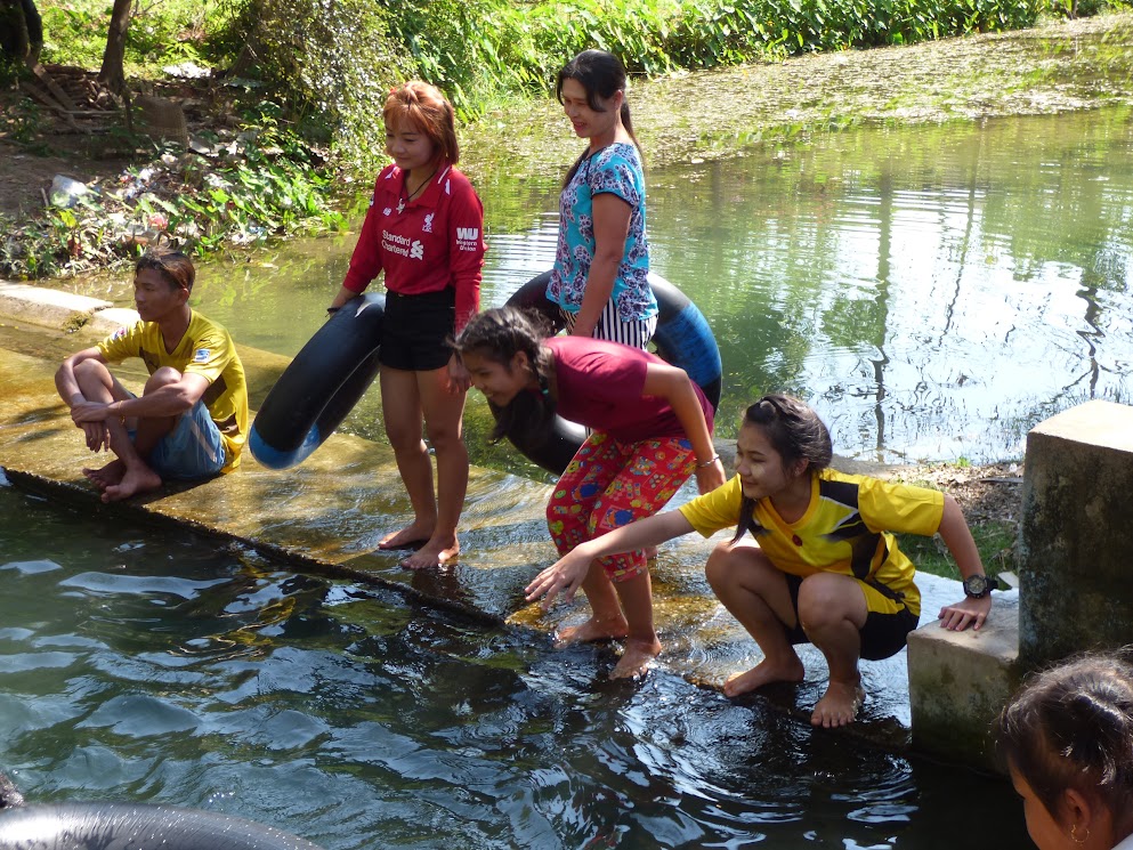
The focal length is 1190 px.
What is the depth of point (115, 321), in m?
7.852
